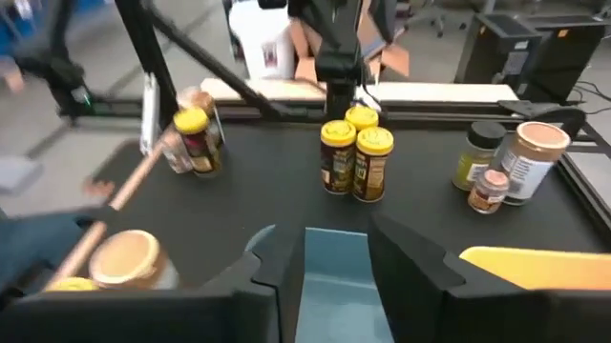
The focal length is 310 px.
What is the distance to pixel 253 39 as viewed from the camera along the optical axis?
2.016 meters

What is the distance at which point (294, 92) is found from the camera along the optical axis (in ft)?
2.397

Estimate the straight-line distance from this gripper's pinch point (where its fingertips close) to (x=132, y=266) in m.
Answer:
0.258

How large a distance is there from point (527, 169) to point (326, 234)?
0.925 ft

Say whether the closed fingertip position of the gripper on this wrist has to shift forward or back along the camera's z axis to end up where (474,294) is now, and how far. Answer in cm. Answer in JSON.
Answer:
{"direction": "back", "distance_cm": 5.2}

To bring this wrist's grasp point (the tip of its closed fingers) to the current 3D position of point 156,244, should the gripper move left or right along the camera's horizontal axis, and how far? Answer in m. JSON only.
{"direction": "left", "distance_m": 0.159}

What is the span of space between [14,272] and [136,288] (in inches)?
8.43

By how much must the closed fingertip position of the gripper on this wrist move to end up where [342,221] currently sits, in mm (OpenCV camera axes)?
(40, 53, 342)

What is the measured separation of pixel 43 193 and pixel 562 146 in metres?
2.140

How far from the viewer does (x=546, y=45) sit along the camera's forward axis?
1.829 meters

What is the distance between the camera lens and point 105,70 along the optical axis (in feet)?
9.126

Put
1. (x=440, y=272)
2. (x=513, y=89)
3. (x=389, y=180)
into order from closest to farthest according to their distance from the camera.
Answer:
(x=440, y=272)
(x=389, y=180)
(x=513, y=89)

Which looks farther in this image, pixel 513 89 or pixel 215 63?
pixel 513 89

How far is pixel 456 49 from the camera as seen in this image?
2.820 metres

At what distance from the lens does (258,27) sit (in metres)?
1.971

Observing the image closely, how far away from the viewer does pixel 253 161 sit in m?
0.558

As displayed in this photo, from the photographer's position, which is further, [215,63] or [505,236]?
[215,63]

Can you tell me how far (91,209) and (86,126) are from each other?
2042 millimetres

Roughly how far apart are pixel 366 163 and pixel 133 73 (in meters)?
2.906

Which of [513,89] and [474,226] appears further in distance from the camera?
[513,89]

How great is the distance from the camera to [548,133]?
15.93 inches

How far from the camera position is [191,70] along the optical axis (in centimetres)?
270.2

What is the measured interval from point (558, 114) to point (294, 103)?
0.498m

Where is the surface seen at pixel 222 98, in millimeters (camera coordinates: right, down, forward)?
(-187, -165, 689)

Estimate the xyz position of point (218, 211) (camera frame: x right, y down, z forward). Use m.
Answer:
(-0.136, 0.060, 0.475)

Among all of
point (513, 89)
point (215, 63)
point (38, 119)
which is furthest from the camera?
point (38, 119)

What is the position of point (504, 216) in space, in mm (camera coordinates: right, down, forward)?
(284, 64, 444)
